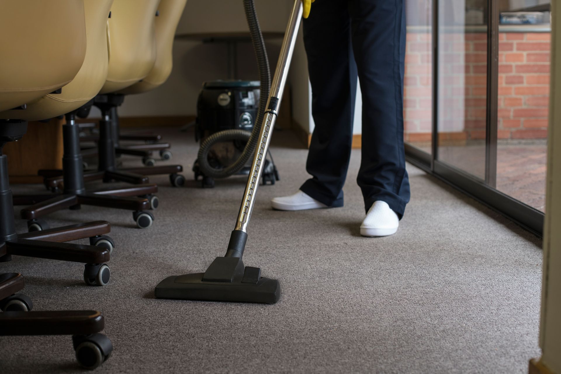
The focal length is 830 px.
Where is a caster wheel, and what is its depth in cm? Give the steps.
Location: (92, 350)
Edge pixels: (74, 350), (112, 349)
Span in the image = √((112 - 74)² + (350 - 349)²) = 38 px
Actual span ≈ 8.0 cm
Distance from the camera = focal length × actual span / span in the image = 830 × 8.0 / 38 = 174.7 cm
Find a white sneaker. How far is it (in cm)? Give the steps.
Location: (296, 202)
Edge pixels: (271, 202), (328, 207)
Span in the image = √((328 - 271)² + (207 - 202)²) = 57 px
Actual span ≈ 18.6 cm
Distance from the camera = focal length × actual span / span in the image = 830 × 18.6 / 57 = 270.8 cm
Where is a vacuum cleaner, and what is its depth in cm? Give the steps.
Location: (225, 119)
Edge pixels: (226, 176), (227, 81)
Span in the image = √((227 - 226)² + (176 - 81)²) = 95 px
Actual span ≈ 37.0 cm
Distance from the camera = focal length × actual span / span in the image = 830 × 37.0 / 95 = 323.3 cm
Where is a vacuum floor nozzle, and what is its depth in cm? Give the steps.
Location: (222, 283)
Edge pixels: (156, 286), (278, 283)
Span in the image = √((278 - 156)² + (286 - 283)²) = 122 px
Actual span ≈ 29.1 cm
Distance from the camera = focal length × actual span / span in the image = 830 × 29.1 / 122 = 198.0 cm
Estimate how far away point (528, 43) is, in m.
2.665
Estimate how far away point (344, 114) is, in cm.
261.9
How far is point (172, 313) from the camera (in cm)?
193.0
